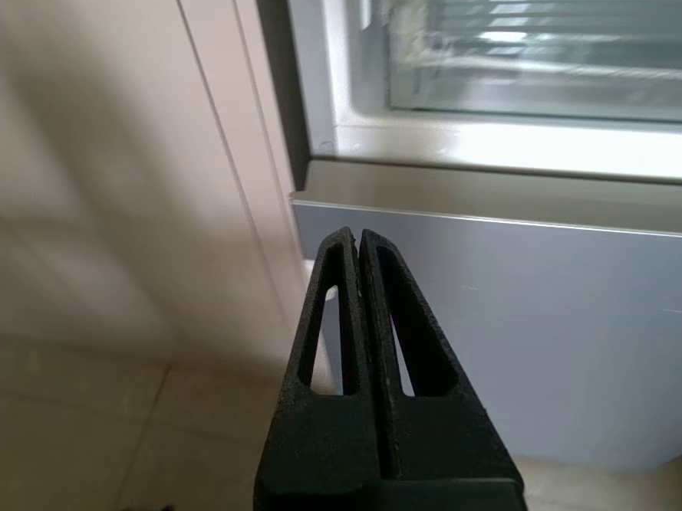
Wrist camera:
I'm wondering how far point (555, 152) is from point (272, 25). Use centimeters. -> 28.0 cm
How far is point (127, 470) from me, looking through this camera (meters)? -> 1.082 m
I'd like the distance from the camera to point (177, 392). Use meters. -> 1.171 m
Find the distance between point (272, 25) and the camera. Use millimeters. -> 438 mm
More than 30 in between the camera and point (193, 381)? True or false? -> true
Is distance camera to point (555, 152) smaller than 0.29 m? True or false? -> false
